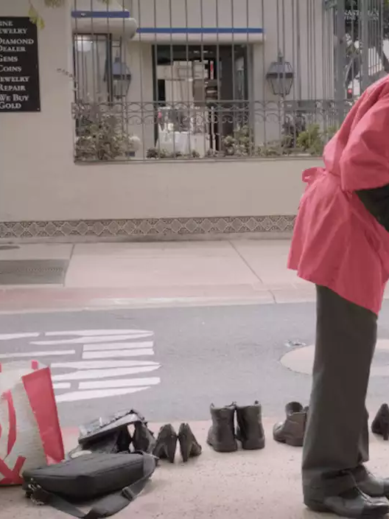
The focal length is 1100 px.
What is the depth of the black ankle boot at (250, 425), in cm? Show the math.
Opposite edges: (247, 404), (252, 450)
True size across the view ~ 20.8 cm
Apparent size = sqrt((252 - 247)**2 + (450 - 404)**2) = 46 px
Distance = focal length * true size / apparent size = 1100 * 20.8 / 46 = 497.4 cm
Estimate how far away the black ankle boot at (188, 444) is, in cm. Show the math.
Opposite edges: (184, 422), (192, 457)
True size across the view ~ 15.9 cm
Apparent size = sqrt((192 - 184)**2 + (457 - 422)**2) = 36 px
Distance = focal length * true size / apparent size = 1100 * 15.9 / 36 = 485.8 cm
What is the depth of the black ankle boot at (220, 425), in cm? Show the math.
Opposite edges: (221, 406), (222, 452)
True size across the view ~ 21.1 cm
Apparent size = sqrt((222 - 221)**2 + (452 - 406)**2) = 46 px
Distance = focal length * true size / apparent size = 1100 * 21.1 / 46 = 504.6 cm
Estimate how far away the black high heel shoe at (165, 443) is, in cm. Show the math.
Opposite edges: (170, 423), (161, 460)
True size across the view ~ 16.4 cm
Apparent size = sqrt((170 - 161)**2 + (460 - 423)**2) = 38 px
Distance = focal length * true size / apparent size = 1100 * 16.4 / 38 = 474.7 cm
